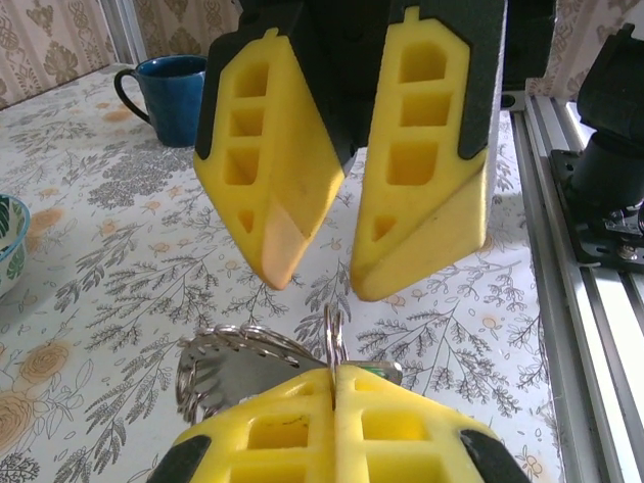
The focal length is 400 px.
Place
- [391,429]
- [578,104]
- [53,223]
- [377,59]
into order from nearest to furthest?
[391,429], [377,59], [578,104], [53,223]

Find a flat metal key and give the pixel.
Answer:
[233, 371]

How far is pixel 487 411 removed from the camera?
0.231 meters

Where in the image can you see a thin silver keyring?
(334,332)

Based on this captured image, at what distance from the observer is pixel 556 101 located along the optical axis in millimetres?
603

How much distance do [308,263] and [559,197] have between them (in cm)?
27.2

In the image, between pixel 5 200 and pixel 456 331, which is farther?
pixel 5 200

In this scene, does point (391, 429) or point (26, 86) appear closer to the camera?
point (391, 429)

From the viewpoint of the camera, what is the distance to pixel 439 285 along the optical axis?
0.309 metres

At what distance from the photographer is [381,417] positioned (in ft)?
0.236

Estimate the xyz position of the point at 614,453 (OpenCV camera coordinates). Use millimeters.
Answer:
(160, 116, 213)

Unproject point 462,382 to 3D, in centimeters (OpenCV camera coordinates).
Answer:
(8.8, 8.8, 24.5)

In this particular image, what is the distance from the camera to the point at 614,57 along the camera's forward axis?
1.005 ft

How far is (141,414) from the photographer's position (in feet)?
0.754

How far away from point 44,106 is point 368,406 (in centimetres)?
70.1

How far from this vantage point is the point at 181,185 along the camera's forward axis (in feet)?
1.382

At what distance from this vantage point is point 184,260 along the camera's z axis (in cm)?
33.0

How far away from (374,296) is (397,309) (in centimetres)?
20.7

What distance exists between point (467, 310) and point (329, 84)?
0.707ft
